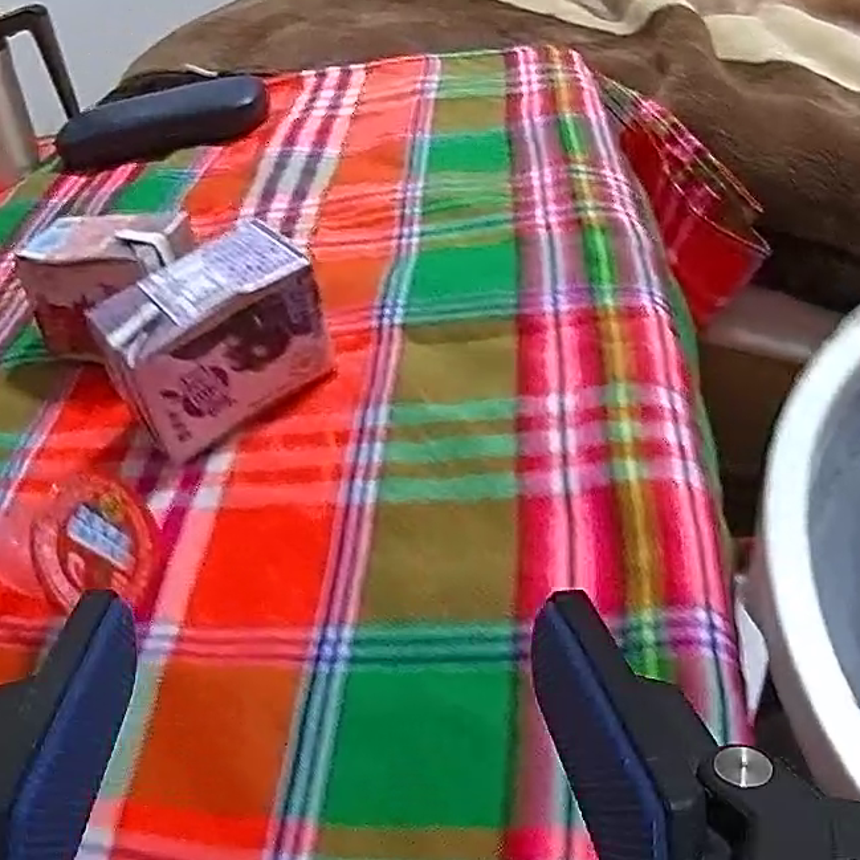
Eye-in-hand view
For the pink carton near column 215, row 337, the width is 7.2 centimeters.
